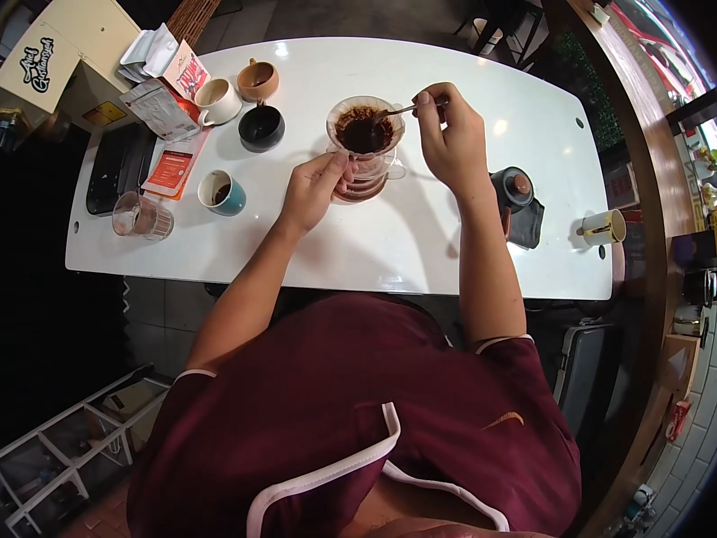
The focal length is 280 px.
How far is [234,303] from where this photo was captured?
0.313 metres

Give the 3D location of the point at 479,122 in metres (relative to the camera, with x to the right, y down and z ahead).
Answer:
(0.126, -0.148, 0.233)

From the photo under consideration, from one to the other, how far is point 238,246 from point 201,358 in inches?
9.23

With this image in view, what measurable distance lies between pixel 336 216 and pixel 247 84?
0.348m

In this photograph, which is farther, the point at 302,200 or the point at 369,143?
the point at 369,143

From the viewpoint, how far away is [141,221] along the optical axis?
37.2 centimetres

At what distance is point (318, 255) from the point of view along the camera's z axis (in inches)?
18.36

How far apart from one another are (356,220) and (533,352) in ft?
1.148

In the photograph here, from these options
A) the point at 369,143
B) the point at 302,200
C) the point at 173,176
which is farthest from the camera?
the point at 173,176

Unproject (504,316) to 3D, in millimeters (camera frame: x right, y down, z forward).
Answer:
(186, 58, 310)

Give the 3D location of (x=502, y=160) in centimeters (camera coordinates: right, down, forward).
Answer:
(106.8, -79.8, 171.5)

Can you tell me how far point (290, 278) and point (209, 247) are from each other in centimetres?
17.2

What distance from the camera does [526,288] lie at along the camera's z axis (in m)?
0.538

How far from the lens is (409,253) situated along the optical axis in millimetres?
477

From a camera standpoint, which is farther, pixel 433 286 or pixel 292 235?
pixel 433 286

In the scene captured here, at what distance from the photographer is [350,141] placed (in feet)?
1.137

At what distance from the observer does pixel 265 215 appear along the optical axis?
0.468m

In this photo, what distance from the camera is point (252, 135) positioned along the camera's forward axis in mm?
454

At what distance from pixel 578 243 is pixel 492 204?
0.428m

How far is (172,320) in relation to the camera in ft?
4.594

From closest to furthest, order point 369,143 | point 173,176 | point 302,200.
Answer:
point 302,200
point 369,143
point 173,176

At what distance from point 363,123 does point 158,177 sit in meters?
0.449
